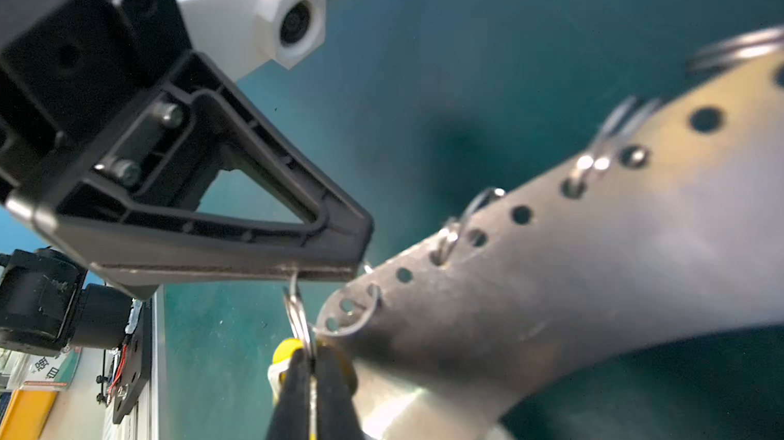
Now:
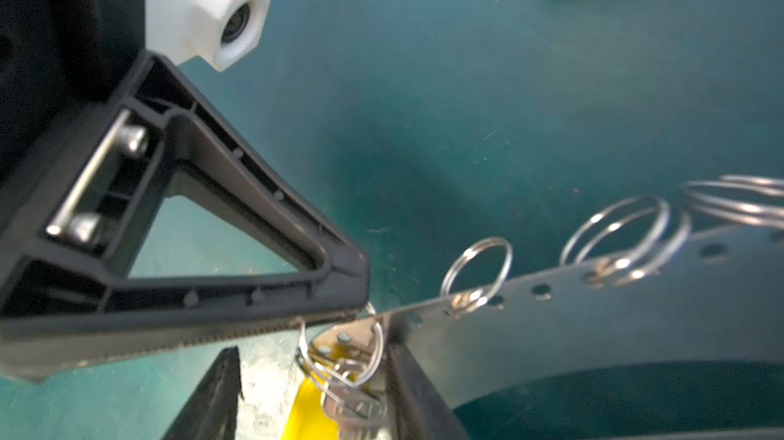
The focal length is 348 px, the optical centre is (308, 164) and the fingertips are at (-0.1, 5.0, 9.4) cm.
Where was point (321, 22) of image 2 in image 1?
[416, 4]
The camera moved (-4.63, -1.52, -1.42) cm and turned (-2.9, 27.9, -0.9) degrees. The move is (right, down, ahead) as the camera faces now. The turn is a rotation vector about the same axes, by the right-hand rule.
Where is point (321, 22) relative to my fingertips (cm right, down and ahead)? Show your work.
Same point in image 1: (416, 4)
Lens distortion: small
Without the rotation = (416, 4) rotated by (2.9, -27.9, 0.9) degrees = (246, -12)
Disparity in x = 246 - 321 = -75 px
Pixels from centre = 246 - 308 = -62 px
Depth = (focal length * move right - pixels from centre * move ahead) / disparity = (348 * (-4.63) - (-62) * (-1.42)) / (-75) = (-1611.24 - 88.04) / (-75) = -1699.28 / (-75) = 22.7 cm
Right of the camera: about 0.8 cm
Down from the camera: about -8.6 cm
Offset = (right, down, depth) - fingertips = (0.8, -8.6, 22.7) - (-0.1, 5.0, 9.4) = (0.9, -13.6, 13.3) cm
Is that point where the fingertips would close? no
